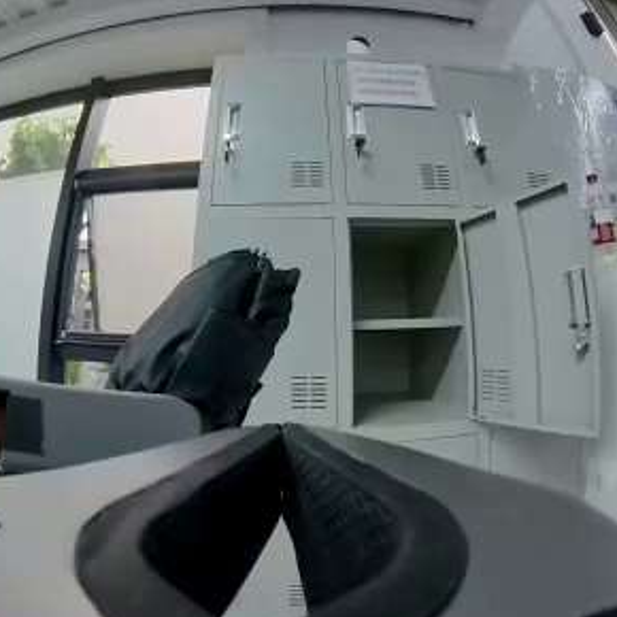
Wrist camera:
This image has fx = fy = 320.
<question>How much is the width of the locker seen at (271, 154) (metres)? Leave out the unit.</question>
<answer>0.250</answer>
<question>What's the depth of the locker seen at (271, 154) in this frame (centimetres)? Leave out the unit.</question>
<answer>69.4</answer>
